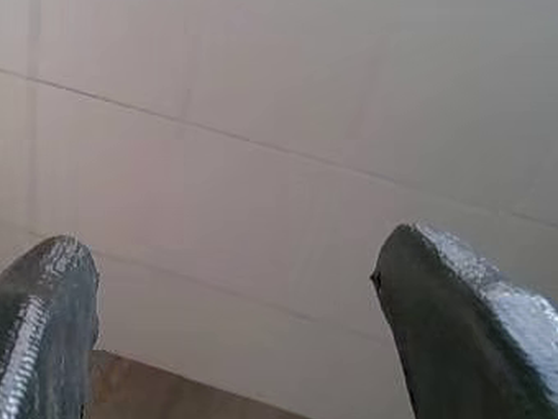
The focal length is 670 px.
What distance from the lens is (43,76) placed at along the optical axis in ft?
2.440

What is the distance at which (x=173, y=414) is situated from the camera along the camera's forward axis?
93.2 centimetres

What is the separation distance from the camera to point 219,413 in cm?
95.2

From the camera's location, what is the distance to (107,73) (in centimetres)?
73.1

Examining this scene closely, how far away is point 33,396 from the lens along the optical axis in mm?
63

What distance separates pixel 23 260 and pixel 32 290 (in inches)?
0.52

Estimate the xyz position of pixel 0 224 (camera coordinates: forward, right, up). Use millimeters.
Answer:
(865, -379, -20)

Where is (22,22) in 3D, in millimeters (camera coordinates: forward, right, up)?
(714, -288, 211)

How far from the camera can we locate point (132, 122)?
0.759 m

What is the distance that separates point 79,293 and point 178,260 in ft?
2.544

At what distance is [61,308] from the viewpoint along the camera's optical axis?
7.5 centimetres

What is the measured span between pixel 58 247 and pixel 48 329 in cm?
2.2

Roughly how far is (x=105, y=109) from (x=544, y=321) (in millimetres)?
731

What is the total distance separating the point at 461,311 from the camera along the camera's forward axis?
77 mm

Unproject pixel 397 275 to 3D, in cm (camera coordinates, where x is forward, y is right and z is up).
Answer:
(9.9, 1.7, -0.9)

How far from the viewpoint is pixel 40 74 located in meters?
0.745
